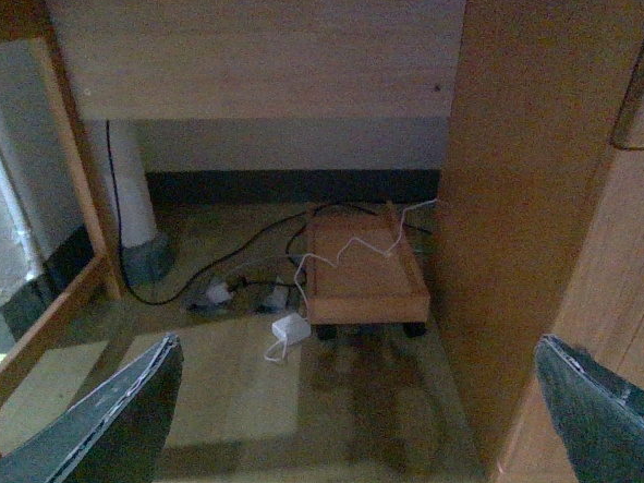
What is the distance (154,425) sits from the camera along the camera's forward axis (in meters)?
0.086

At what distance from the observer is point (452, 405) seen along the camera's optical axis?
758 mm

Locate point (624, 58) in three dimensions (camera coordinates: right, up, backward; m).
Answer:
(0.244, 0.148, -0.352)

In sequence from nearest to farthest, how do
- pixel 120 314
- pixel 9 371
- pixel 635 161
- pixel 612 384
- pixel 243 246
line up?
pixel 612 384 → pixel 635 161 → pixel 9 371 → pixel 120 314 → pixel 243 246

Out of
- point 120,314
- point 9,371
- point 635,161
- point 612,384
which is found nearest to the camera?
point 612,384

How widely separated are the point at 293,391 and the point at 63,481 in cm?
76.5

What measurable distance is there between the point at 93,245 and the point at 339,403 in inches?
26.60

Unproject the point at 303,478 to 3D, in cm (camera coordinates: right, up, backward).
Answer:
(-2.8, -35.5, -63.7)

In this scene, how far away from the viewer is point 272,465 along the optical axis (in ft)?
2.154

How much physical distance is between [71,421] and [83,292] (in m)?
1.056

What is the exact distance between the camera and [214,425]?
2.358 feet

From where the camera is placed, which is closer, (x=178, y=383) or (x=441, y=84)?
(x=178, y=383)

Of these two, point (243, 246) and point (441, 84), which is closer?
point (441, 84)

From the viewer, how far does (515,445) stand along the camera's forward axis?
0.559 meters

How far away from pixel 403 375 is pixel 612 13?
2.110ft

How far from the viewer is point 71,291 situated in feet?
3.158

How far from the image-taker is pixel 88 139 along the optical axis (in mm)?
907

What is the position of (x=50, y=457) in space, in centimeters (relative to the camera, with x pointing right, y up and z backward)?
(-4.0, -3.2, -6.3)

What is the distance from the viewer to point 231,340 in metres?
0.912

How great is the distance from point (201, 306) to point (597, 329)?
2.662ft

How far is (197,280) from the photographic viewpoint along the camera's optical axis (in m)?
1.118

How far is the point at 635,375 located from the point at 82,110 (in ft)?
3.261

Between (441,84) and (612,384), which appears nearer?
(612,384)
